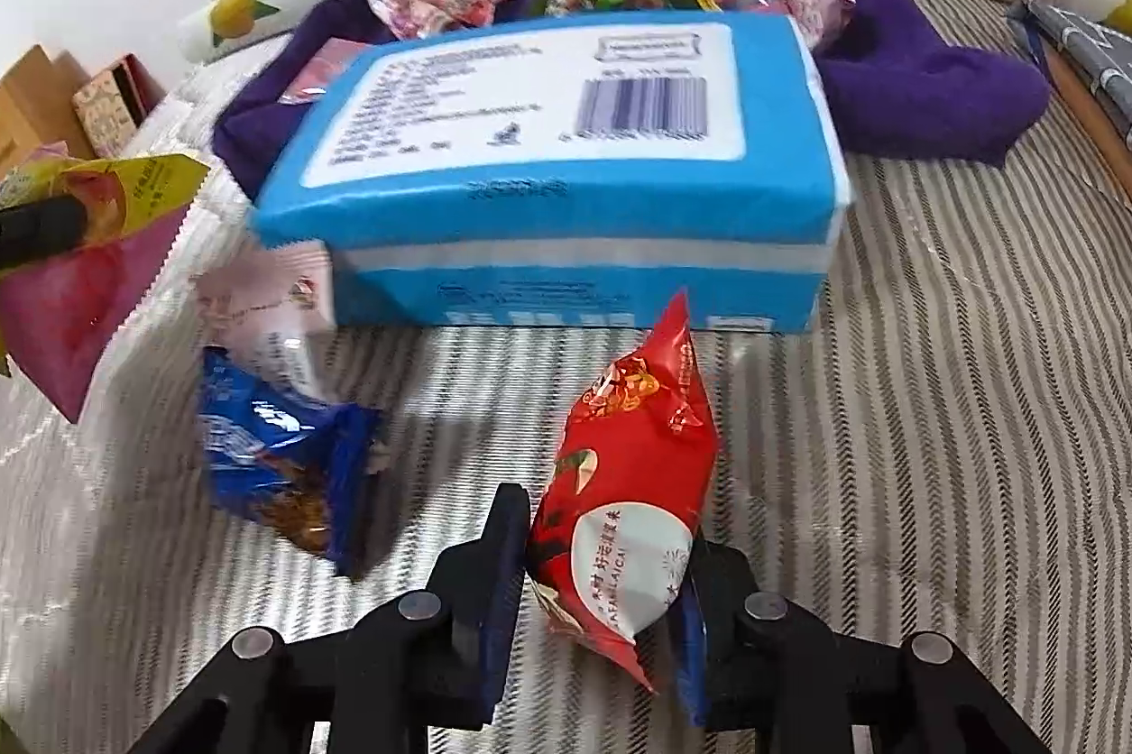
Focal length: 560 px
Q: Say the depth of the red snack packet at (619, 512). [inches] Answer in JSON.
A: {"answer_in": 3.6}
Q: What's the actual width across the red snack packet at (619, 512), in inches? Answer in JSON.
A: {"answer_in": 1.1}
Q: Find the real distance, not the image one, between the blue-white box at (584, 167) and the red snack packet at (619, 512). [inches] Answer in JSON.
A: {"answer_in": 2.8}
